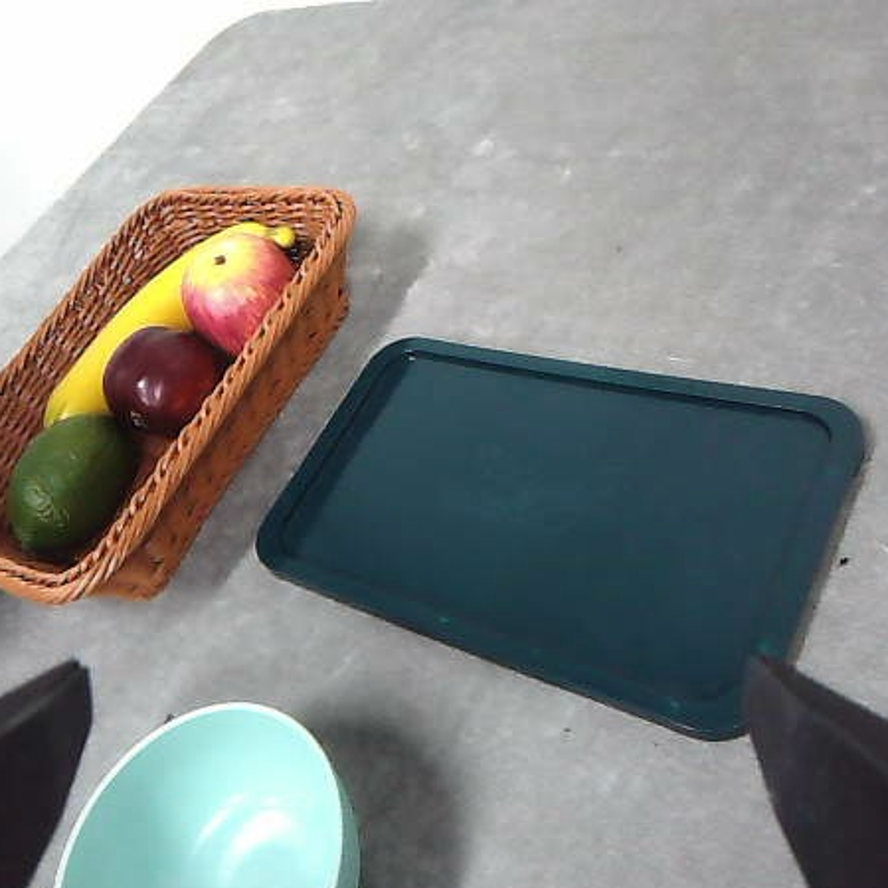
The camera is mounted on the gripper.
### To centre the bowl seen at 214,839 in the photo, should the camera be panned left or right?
Left.

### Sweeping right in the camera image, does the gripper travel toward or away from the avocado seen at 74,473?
Away from.

